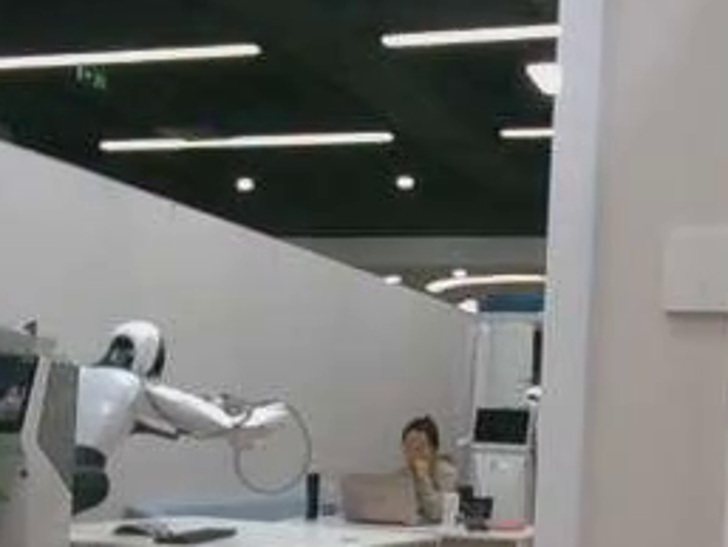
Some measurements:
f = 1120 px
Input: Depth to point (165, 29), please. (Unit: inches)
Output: 284.0
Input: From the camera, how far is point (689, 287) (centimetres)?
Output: 117.3
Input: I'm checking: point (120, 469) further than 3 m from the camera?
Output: Yes.
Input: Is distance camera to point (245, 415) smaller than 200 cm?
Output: No.
